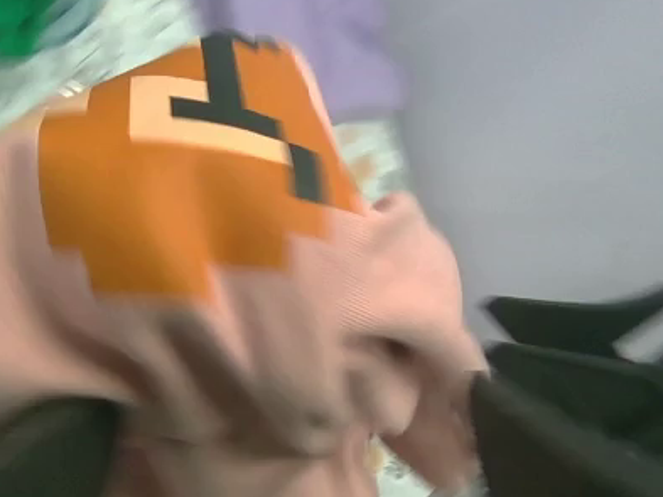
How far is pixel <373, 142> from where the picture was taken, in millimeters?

766 mm.

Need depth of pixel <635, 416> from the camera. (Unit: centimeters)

34 cm.

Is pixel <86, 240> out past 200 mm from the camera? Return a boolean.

False

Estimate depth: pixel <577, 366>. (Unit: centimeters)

34 cm.

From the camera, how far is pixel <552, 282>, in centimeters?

73 cm.

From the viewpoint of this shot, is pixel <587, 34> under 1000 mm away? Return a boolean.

True

